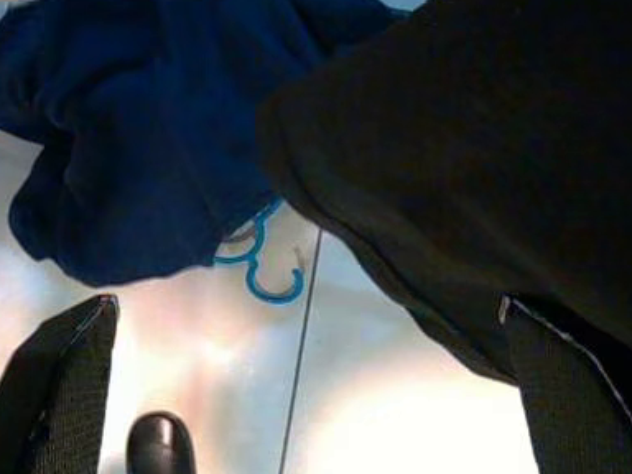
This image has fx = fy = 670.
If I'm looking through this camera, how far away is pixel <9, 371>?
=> ~8.4 cm
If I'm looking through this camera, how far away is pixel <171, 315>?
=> ~67.6 cm
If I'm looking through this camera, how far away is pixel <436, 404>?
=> ~66.2 cm
